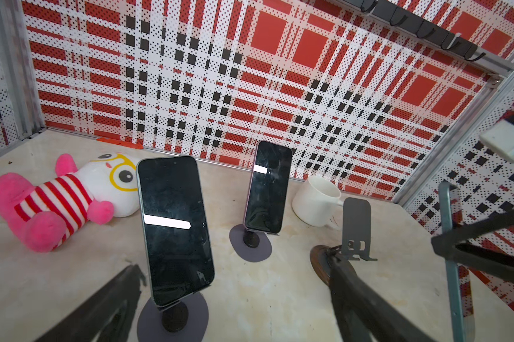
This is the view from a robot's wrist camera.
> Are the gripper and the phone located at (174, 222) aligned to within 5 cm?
no
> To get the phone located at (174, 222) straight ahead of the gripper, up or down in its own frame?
down
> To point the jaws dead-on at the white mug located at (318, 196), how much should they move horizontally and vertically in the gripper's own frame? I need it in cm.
right: 19 cm / down: 18 cm
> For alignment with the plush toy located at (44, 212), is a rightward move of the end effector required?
no
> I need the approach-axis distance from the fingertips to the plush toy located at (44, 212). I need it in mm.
134 mm
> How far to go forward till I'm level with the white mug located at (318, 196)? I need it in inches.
12 in
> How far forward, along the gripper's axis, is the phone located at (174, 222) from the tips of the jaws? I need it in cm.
11 cm
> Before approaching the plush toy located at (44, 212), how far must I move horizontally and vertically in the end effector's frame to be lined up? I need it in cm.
left: 23 cm / down: 7 cm
